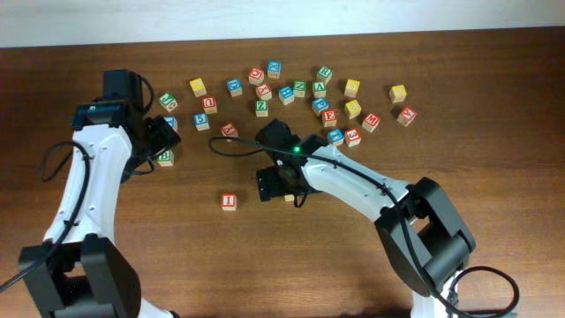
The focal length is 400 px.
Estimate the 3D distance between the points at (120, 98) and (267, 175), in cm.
31.8
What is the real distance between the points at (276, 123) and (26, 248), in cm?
42.2
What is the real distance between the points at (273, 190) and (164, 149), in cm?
22.4
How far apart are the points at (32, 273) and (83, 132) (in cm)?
19.6
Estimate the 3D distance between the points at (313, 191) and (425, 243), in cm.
34.5
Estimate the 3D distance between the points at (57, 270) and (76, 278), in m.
0.023
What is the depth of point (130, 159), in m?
0.735
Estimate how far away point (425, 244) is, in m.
0.502
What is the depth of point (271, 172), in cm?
82.0
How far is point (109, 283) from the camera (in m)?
0.434
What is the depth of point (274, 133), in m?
0.713
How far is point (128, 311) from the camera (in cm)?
46.4
